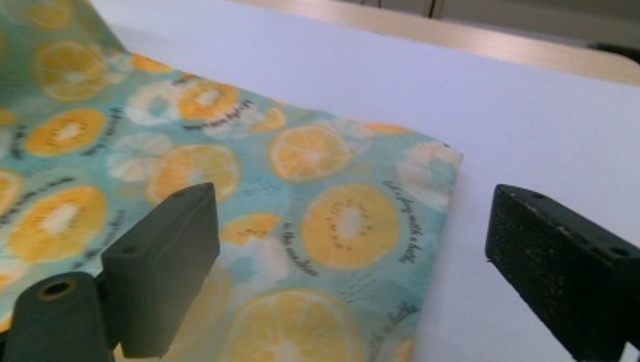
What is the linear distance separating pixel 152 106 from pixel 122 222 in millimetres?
95

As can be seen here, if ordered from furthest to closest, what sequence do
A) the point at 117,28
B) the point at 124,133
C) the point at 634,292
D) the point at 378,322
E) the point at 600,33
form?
1. the point at 600,33
2. the point at 117,28
3. the point at 124,133
4. the point at 378,322
5. the point at 634,292

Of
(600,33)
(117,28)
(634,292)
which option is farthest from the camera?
(600,33)

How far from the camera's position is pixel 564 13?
46.12 inches

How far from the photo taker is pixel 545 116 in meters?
0.239

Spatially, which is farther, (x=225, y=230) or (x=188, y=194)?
(x=225, y=230)

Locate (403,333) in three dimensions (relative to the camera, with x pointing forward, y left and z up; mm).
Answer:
(135, -33, -61)

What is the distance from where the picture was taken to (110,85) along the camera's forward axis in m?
0.248

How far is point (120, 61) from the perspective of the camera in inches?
10.50

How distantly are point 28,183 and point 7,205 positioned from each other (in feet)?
0.051

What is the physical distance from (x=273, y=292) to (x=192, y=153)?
106 mm

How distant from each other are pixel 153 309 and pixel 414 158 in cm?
16.8

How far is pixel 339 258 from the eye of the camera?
15.8 cm

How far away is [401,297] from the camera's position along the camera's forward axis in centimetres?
14.5

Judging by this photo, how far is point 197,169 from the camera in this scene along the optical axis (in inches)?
7.87

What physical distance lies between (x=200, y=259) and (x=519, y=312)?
0.137 m

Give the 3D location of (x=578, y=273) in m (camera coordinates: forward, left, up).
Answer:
(0.067, -0.051, -0.018)

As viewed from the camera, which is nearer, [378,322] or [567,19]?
[378,322]

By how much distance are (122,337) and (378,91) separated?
232mm

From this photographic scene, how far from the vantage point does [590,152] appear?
214 millimetres

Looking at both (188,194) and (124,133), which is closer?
(188,194)

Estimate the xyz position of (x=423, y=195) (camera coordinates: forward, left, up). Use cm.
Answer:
(18.2, -5.6, -0.8)

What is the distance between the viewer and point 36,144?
212mm
